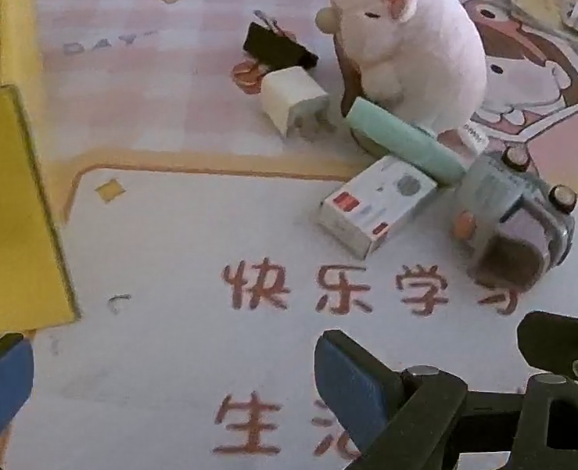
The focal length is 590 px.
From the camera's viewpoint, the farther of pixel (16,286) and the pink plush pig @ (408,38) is the pink plush pig @ (408,38).
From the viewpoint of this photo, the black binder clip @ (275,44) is 0.341 m away.
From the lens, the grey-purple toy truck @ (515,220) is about 0.243 m away.
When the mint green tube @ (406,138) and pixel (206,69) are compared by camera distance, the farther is pixel (206,69).
